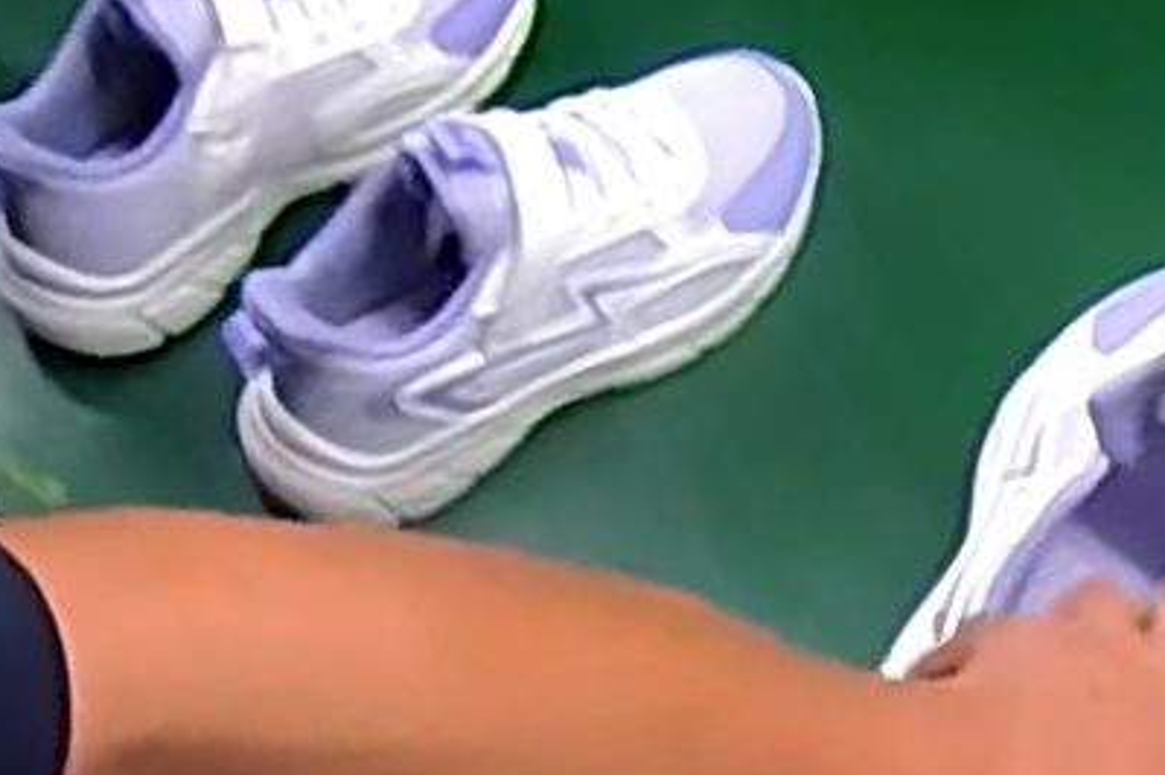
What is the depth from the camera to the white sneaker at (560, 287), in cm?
74.0
